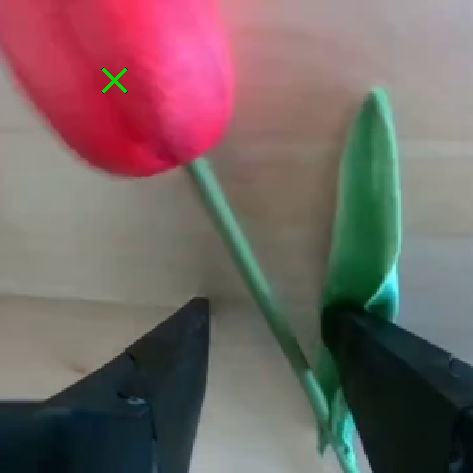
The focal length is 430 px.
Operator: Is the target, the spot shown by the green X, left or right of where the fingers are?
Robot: Left.
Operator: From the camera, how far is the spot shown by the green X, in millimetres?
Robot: About 71 millimeters.
